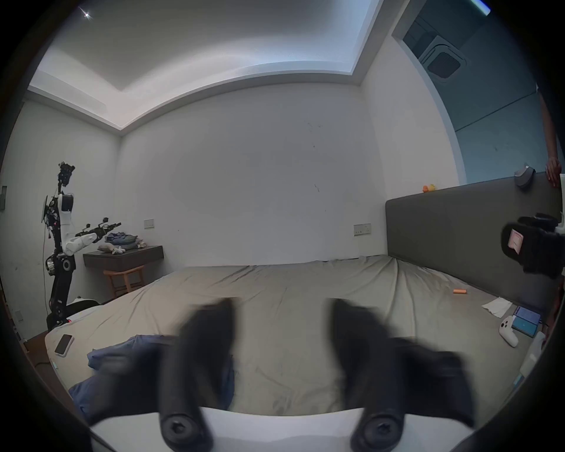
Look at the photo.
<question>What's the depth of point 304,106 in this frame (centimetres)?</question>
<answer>Approximately 137.1 centimetres</answer>
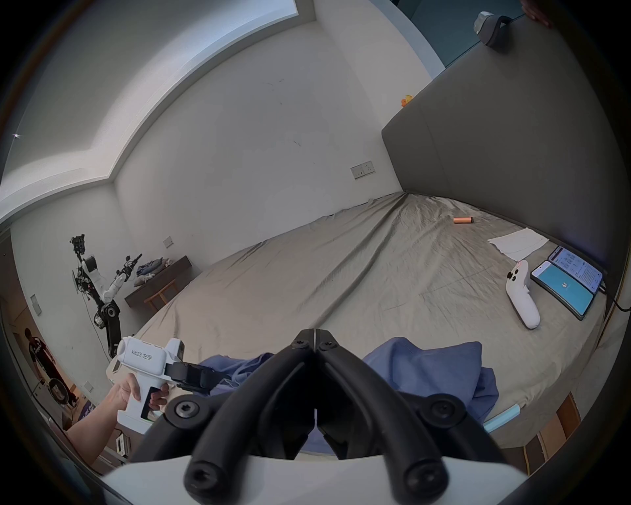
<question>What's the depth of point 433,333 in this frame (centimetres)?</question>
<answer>Approximately 24.6 centimetres</answer>
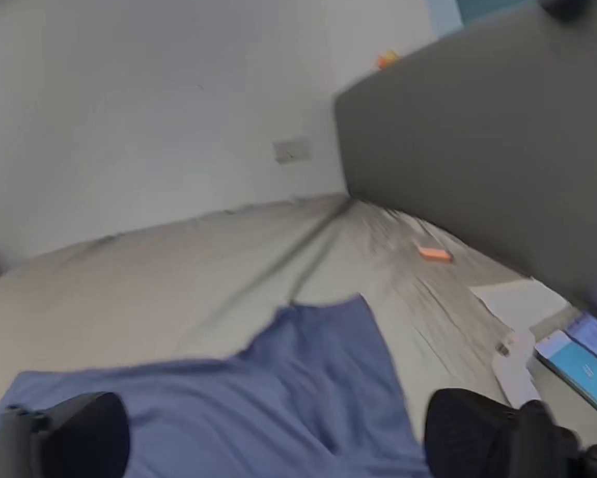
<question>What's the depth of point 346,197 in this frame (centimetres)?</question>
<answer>Approximately 135.9 centimetres</answer>
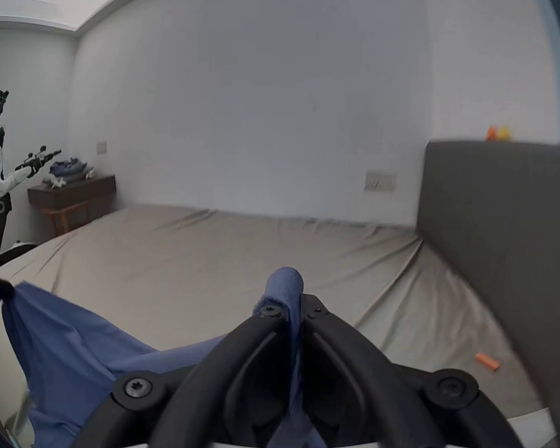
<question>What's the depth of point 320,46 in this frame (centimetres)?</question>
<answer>Approximately 92.0 centimetres</answer>
